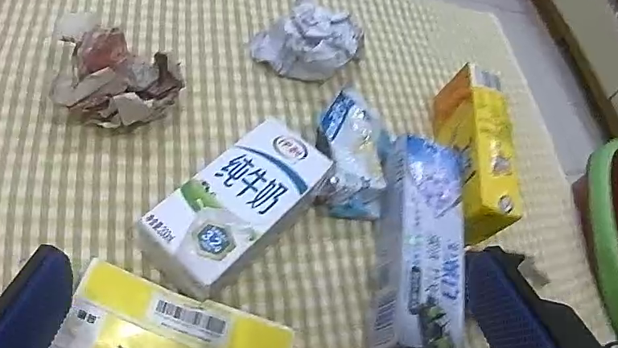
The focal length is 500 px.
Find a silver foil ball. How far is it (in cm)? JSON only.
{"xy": [311, 41], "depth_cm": 36.0}
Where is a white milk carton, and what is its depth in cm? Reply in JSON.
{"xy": [239, 202], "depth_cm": 26.6}
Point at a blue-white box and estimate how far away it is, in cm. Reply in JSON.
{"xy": [416, 250], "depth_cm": 28.5}
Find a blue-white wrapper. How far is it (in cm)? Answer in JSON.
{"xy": [352, 150], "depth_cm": 32.3}
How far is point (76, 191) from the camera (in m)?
0.279
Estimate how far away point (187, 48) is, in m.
0.369
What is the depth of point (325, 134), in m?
0.328
